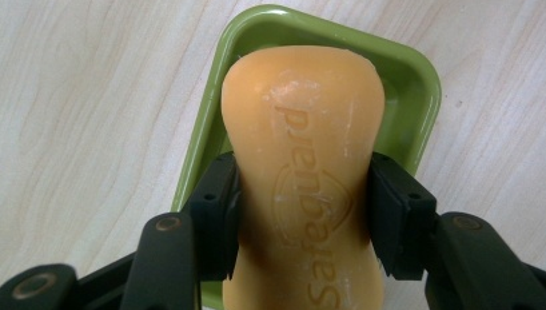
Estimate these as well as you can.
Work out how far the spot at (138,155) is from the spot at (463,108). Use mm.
roughly 174 mm
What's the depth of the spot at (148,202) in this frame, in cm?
roughly 16.1 cm
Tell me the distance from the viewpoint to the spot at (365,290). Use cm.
roughly 8.5 cm
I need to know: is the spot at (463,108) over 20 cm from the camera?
no
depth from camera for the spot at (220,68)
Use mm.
roughly 116 mm
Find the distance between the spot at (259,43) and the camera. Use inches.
roughly 4.4 in
